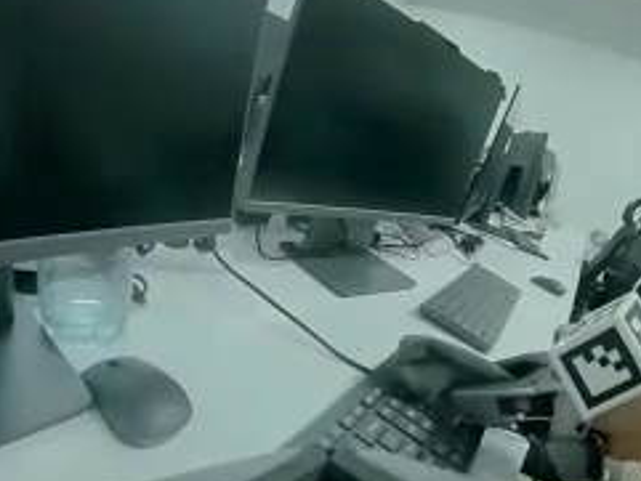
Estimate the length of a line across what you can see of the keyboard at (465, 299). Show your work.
True span ≈ 13.6 cm
Endpoints: (443, 287), (505, 322)
Span in pixels = √((505 − 443)² + (322 − 287)²) = 71 px
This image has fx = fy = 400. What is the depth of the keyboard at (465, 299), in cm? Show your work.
Distance from the camera = focal length × true span / span in pixels = 400 × 13.6 / 71 = 76.6 cm
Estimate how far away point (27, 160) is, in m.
0.224
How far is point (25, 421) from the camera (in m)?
0.248
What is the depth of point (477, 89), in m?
0.705
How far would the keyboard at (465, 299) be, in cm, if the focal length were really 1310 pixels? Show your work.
Distance from the camera = focal length × true span / span in pixels = 1310 × 13.6 / 71 = 250.9 cm
